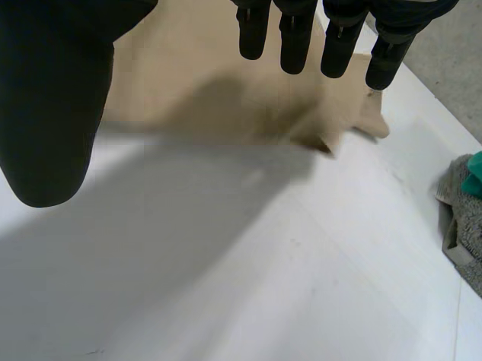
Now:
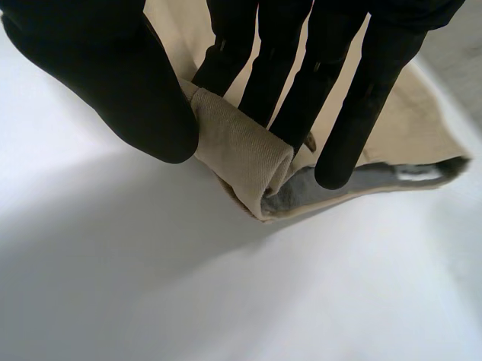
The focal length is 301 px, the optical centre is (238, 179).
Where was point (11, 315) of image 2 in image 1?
[83, 216]
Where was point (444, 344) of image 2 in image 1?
[398, 221]
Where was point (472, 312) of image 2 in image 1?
[418, 199]
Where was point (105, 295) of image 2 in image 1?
[143, 200]
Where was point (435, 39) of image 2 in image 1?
out of view
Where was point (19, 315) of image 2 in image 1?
[88, 216]
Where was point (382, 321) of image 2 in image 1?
[350, 208]
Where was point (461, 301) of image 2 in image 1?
[410, 192]
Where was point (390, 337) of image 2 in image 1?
[357, 218]
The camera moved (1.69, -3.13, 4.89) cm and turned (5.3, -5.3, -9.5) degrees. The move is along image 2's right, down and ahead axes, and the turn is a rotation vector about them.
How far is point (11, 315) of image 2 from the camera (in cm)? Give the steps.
In image 1: (83, 216)
Lens distortion: small
Without the rotation = (83, 216) rotated by (-5.3, 5.3, 9.5) degrees = (109, 219)
Parallax in x = 109 − 11 = 98 px
Pixels from centre = 109 − 238 = -129 px
Depth = (focal length × move right − pixels from centre × move ahead) ÷ parallax = (301 × 1.69 − (-129) × 4.89) ÷ 98 = (508.69 − (-630.81)) ÷ 98 = 1139.5 ÷ 98 = 11.6 cm
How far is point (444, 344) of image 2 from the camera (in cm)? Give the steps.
In image 1: (398, 221)
Lens distortion: small
Without the rotation = (398, 221) rotated by (-5.3, 5.3, 9.5) degrees = (427, 283)
Parallax in y = 283 − 344 = -61 px
Pixels from centre = 283 − 179 = 104 px
Depth = (focal length × move down − pixels from centre × move ahead) ÷ parallax = (301 × (-3.13) − 104 × 4.89) ÷ (-61) = (-942.13 − 508.56) ÷ (-61) = -1450.69 ÷ (-61) = 23.8 cm
